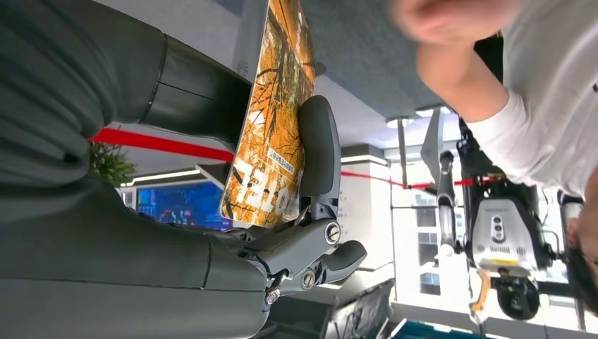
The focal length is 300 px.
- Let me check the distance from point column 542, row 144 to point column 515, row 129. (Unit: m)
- 0.054 metres
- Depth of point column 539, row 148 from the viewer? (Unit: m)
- 0.574 metres
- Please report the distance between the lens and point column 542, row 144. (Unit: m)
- 0.570 metres
